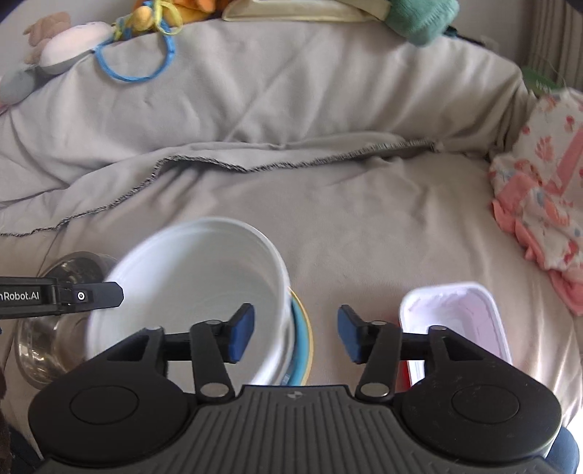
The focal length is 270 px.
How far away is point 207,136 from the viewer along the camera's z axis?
47.9 centimetres

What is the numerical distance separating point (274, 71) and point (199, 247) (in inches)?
15.81

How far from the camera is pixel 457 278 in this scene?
0.291 m

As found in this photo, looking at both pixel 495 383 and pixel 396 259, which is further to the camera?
pixel 396 259

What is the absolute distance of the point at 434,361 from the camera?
63 millimetres

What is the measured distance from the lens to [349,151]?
471mm

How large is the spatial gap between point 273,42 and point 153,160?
0.313 meters

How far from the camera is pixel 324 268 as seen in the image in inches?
12.04

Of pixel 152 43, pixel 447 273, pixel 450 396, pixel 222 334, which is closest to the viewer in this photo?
pixel 450 396

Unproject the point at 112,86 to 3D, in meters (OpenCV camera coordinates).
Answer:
(-0.353, -0.309, 0.368)

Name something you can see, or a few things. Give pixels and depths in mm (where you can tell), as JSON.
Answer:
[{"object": "floral pink-and-white garment", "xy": [539, 204]}, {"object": "white rectangular plastic tub", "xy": [456, 321], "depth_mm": 252}, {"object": "white plastic bowl", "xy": [193, 292], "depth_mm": 165}, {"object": "yellow-rimmed plate", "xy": [309, 328]}]

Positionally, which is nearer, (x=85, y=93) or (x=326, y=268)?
(x=326, y=268)

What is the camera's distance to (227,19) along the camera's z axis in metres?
0.337

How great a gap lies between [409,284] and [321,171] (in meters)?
0.241

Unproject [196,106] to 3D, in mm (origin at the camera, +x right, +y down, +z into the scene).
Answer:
(-182, -260, 432)

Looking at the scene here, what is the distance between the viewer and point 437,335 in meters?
0.079

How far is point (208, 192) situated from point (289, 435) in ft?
1.327

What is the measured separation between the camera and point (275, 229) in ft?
1.140
